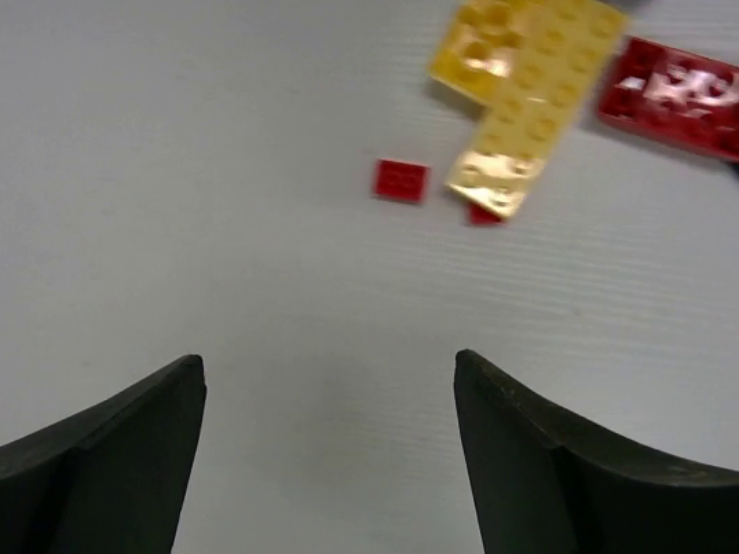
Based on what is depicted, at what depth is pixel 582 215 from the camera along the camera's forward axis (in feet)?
0.818

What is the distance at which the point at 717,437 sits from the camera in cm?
25.4

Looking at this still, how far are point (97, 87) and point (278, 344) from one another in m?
0.165

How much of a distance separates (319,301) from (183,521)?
16.1cm

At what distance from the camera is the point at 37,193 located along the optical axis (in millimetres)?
297

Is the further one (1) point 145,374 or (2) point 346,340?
(1) point 145,374

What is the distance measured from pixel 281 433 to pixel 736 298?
0.750 ft

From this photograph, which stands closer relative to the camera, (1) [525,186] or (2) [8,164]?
(1) [525,186]

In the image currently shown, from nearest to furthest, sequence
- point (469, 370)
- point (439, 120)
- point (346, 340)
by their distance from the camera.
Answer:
point (469, 370) < point (439, 120) < point (346, 340)

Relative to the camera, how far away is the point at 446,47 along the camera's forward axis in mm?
230

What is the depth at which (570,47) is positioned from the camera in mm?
225

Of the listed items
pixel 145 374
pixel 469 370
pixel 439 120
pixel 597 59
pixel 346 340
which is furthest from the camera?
pixel 145 374

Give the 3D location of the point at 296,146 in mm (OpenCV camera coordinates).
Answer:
(-36, -64, 267)

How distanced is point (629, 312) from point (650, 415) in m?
0.051

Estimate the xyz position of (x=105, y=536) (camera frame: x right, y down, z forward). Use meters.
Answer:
(-0.043, 0.043, 0.085)

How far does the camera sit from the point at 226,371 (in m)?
0.293

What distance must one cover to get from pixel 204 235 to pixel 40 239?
0.335ft

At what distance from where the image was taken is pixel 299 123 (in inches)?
10.45

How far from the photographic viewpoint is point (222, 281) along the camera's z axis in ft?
0.935

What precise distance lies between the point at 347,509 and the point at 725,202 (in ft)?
0.773

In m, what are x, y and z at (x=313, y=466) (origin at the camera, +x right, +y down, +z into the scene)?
(-0.031, 0.103, 0.292)

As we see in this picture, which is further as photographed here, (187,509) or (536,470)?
(187,509)

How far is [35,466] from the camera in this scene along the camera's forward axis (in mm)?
72
